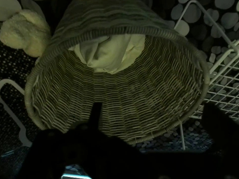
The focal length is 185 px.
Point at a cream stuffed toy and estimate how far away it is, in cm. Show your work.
Location: (25, 33)
Endpoints: (18, 48), (35, 11)
Size in pixels = sqrt((35 - 18)^2 + (48 - 11)^2) = 41 px
Actual size: about 9.4 cm
Depth = focal length * actual size / size in pixels = 185 * 9.4 / 41 = 42.4 cm
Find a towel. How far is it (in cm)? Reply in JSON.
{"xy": [112, 54], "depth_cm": 39.5}
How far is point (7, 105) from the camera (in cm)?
49.1
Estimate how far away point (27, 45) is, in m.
0.423
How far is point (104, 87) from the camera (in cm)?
47.3
